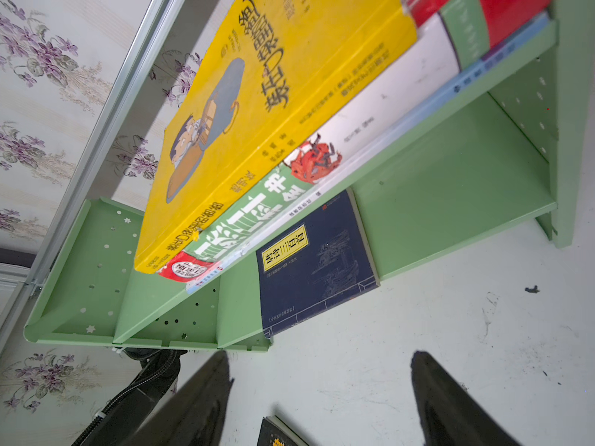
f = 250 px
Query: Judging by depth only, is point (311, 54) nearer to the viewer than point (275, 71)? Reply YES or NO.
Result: YES
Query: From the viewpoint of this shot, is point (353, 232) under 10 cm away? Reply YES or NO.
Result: NO
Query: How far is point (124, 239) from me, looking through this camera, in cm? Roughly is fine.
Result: 42 cm
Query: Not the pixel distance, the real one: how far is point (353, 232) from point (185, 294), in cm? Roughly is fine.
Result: 19 cm
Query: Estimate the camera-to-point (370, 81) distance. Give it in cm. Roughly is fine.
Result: 9 cm
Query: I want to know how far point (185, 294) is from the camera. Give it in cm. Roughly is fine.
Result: 24 cm
